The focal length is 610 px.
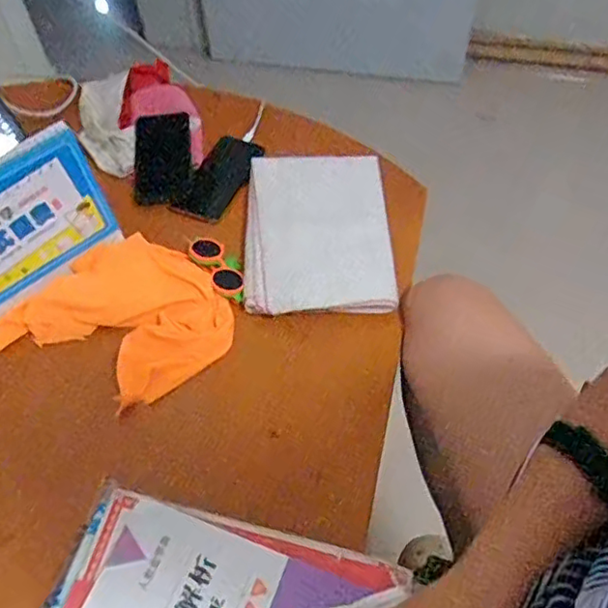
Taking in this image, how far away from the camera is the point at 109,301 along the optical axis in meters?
0.704

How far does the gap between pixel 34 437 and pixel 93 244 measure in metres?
0.238

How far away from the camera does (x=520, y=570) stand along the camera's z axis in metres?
0.453

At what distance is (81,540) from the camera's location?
1.816 ft

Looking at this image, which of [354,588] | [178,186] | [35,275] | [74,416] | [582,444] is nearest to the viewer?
[582,444]

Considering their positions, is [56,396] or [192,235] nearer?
[56,396]

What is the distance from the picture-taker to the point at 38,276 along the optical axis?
0.721 meters

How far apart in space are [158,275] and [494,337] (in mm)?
387

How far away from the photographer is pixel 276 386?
653mm

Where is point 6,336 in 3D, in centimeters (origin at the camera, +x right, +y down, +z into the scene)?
(-33.3, 3.7, 67.9)

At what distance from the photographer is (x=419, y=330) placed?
2.255 feet

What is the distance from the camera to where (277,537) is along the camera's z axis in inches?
21.30

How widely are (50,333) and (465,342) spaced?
46.4 centimetres

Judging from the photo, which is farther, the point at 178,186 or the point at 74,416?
the point at 178,186

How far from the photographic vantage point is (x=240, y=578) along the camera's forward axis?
52.0cm

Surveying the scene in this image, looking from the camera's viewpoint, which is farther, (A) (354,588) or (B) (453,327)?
(B) (453,327)

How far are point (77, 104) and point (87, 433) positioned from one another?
49.0 cm

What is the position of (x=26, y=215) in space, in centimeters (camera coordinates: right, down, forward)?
(-30.2, -9.7, 66.2)

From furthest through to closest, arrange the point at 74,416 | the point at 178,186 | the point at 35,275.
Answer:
the point at 178,186 > the point at 35,275 > the point at 74,416

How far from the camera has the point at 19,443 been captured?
2.048ft

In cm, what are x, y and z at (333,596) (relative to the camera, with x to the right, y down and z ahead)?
(2.5, 24.6, 51.1)

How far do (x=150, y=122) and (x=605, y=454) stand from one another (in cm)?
70.0

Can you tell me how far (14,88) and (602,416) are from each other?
0.888 meters
